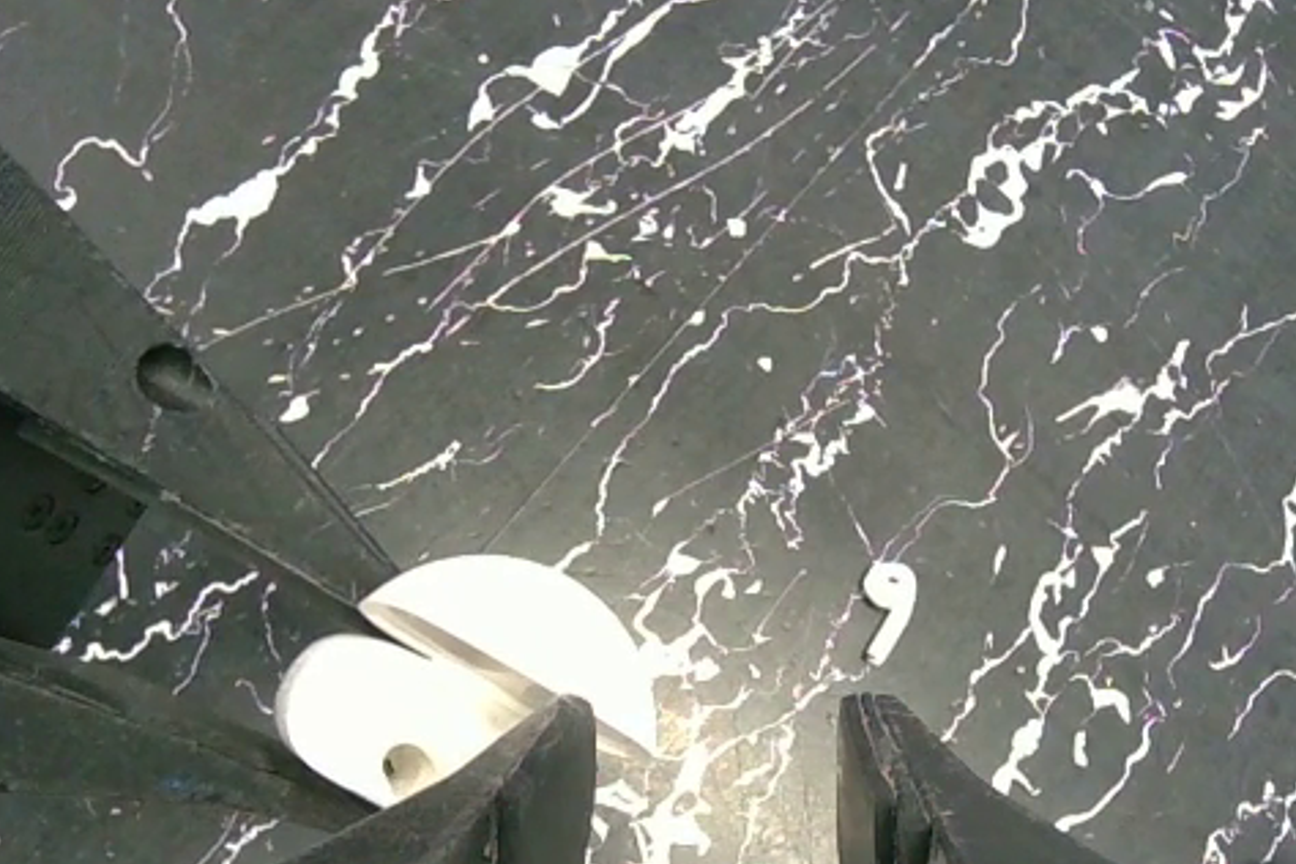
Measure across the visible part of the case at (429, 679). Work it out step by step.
Real span: about 4.9 cm
Opposite edges: (274, 709), (631, 640)
Apparent span = sqrt((631 - 274)^2 + (709 - 640)^2) = 364 px
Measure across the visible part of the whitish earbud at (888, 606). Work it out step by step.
Real span: about 3.0 cm
Opposite edges: (888, 564), (888, 657)
Apparent span = 657 - 564 = 93 px
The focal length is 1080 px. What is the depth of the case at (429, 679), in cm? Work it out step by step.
Depth = focal length * real span / apparent span = 1080 * 4.9 / 364 = 14.5 cm
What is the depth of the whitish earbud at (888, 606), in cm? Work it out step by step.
Depth = focal length * real span / apparent span = 1080 * 3.0 / 93 = 34.8 cm
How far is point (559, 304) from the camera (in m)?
0.345
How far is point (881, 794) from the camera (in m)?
0.107
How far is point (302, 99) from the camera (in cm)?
33.7
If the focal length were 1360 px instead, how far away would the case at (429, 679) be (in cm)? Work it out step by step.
Depth = focal length * real span / apparent span = 1360 * 4.9 / 364 = 18.3 cm
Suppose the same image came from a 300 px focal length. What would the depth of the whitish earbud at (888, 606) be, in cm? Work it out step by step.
Depth = focal length * real span / apparent span = 300 * 3.0 / 93 = 9.7 cm
